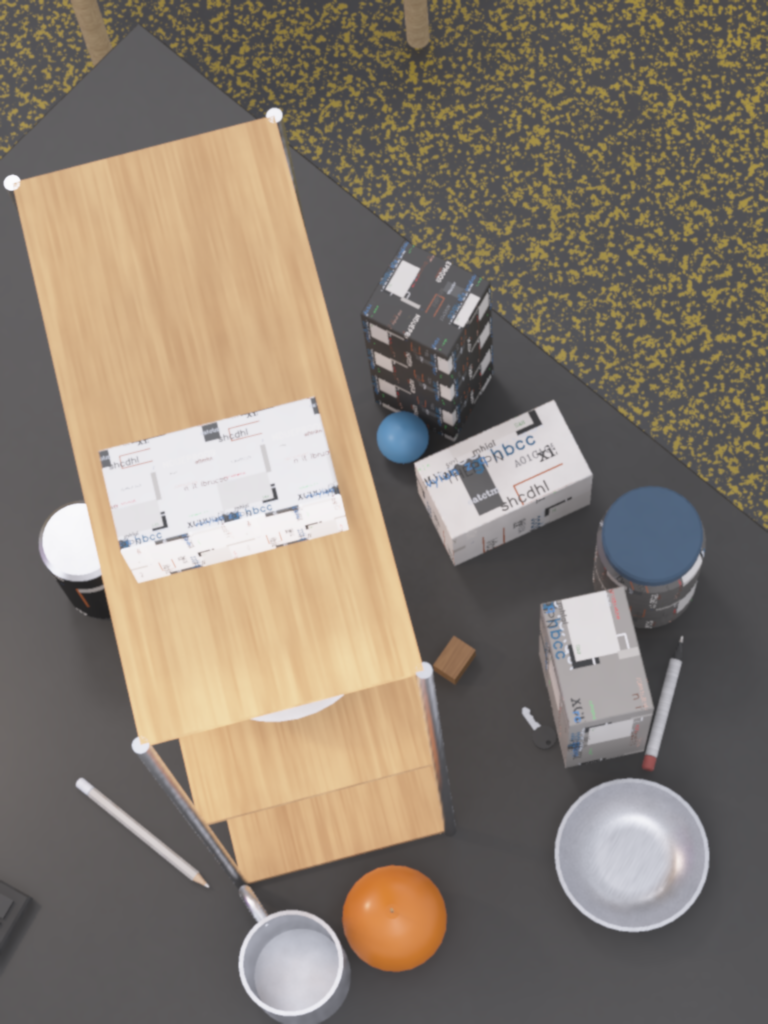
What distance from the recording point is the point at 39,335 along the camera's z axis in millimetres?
2045

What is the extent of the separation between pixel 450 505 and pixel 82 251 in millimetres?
507

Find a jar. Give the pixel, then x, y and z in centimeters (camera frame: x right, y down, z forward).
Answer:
(650, 553), at (20.4, 3.2, 181.9)

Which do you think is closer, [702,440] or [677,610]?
[677,610]

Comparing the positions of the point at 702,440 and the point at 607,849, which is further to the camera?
the point at 702,440

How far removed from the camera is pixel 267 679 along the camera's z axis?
4.560 ft

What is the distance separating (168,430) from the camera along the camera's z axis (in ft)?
4.724

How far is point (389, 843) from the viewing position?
1.889 meters

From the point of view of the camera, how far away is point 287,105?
115.40 inches

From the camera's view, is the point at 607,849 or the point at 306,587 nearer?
the point at 306,587

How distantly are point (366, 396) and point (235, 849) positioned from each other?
1.306 ft

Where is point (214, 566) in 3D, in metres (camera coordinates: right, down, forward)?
(-0.101, 0.032, 1.412)

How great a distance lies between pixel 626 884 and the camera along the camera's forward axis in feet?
6.141

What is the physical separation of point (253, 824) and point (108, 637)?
20.0 centimetres

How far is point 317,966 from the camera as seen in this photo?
1.866m

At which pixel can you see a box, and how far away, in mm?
[223, 490], 1356 mm

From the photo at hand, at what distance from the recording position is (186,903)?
1.890m

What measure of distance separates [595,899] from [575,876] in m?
0.024

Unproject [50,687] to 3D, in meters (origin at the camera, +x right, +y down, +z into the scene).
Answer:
(-0.273, 0.144, 1.950)
